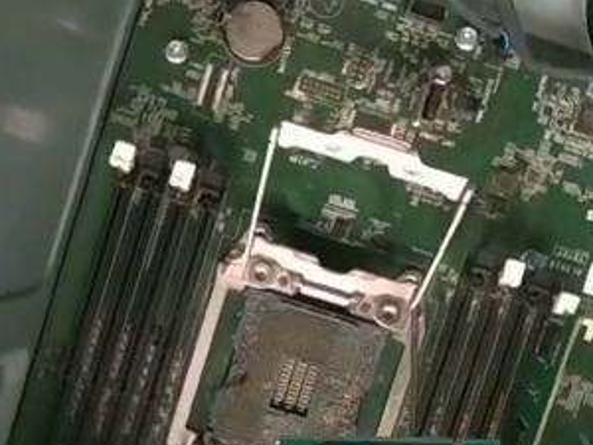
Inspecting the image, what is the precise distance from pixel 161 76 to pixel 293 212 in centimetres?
6.7

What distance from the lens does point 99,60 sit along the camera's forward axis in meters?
0.264

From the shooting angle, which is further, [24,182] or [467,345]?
[467,345]

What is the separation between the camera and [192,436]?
0.280m

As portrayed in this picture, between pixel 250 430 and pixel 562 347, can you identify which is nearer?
pixel 562 347

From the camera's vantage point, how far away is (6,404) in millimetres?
280

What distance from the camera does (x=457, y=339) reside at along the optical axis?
27.5 centimetres

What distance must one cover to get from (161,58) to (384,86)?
0.260 ft

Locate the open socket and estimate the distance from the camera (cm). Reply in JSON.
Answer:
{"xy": [297, 370], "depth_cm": 27.6}

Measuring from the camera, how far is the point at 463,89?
27.6cm

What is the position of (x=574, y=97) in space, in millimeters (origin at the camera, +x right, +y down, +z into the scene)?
(100, -45, 277)

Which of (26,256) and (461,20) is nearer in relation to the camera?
(26,256)

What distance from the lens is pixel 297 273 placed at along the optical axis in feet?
0.896

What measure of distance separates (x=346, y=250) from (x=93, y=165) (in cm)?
9.4

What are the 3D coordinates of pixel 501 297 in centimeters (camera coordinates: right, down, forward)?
(7.2, 2.7, 27.1)

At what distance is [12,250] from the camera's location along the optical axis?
0.781ft

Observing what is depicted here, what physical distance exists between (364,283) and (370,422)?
5.2cm

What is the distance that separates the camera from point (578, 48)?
0.951 feet
